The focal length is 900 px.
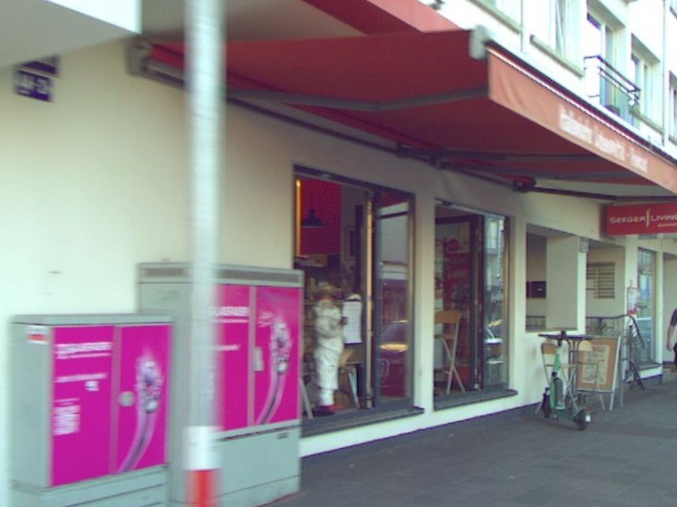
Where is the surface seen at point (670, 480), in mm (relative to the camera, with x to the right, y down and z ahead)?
(2839, 1915, 8268)

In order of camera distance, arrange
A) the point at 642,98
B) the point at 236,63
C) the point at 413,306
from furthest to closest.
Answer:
the point at 642,98 → the point at 413,306 → the point at 236,63

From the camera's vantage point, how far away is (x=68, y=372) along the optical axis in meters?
5.20

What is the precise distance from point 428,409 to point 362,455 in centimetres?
164

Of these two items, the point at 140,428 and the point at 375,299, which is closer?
the point at 140,428

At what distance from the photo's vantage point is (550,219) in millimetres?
14135

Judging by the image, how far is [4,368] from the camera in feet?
17.1

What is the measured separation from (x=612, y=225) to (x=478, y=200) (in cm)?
551

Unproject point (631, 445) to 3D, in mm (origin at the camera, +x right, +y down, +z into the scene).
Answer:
(3133, 2036, 10317)

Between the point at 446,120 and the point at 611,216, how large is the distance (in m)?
8.73

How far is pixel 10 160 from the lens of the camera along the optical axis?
17.5 ft

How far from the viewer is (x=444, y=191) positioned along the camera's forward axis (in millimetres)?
10845

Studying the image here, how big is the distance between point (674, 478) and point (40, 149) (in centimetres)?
616

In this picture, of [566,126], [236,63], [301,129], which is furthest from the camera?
[301,129]

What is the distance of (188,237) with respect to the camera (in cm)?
680

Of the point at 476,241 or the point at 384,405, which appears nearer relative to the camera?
the point at 384,405

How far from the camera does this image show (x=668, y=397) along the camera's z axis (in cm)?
1643

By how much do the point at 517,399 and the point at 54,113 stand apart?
28.8 feet

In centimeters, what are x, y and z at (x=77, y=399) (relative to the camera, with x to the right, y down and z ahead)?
(-158, 85, 525)

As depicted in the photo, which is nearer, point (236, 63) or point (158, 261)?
point (236, 63)

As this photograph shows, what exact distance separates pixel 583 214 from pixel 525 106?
10.5 m

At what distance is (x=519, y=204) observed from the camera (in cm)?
1301

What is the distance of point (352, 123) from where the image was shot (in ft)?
29.4
